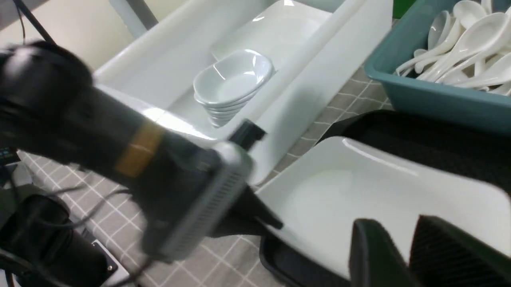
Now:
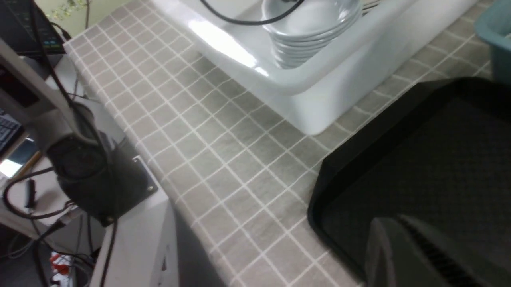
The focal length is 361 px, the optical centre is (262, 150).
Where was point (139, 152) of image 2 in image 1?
[97, 236]
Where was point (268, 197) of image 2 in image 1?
[224, 249]
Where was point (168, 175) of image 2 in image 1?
[127, 251]
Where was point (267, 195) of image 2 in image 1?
[222, 248]
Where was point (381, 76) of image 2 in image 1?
[304, 124]
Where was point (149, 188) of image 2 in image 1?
[109, 268]
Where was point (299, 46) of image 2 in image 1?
[227, 110]
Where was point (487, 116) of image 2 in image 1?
[396, 139]
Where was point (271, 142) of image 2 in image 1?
hidden
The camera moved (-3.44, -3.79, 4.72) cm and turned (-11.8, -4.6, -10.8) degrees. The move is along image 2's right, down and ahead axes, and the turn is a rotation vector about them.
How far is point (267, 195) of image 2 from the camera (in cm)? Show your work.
Same point in image 1: (222, 248)
Lens distortion: small
Without the rotation = (222, 248) rotated by (11.8, 4.6, 10.8) degrees = (242, 165)
Disparity in y = 165 − 195 = -30 px
Pixels from centre = 165 − 150 = 15 px
Depth = (focal length × move down − pixels from centre × move ahead) ÷ disparity = (361 × (-3.79) − 15 × 4.72) ÷ (-30) = (-1368.19 − 70.8) ÷ (-30) = -1438.99 ÷ (-30) = 48.0 cm
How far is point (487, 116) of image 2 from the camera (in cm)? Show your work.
Same point in image 1: (396, 139)
Lens distortion: small
Without the rotation = (396, 139) rotated by (11.8, 4.6, 10.8) degrees = (440, 92)
Disparity in x = 440 − 487 = -47 px
Pixels from centre = 440 − 262 = 178 px
Depth = (focal length × move right − pixels from centre × move ahead) ÷ disparity = (361 × (-3.44) − 178 × 4.72) ÷ (-47) = (-1241.84 − 840.16) ÷ (-47) = -2082 ÷ (-47) = 44.3 cm
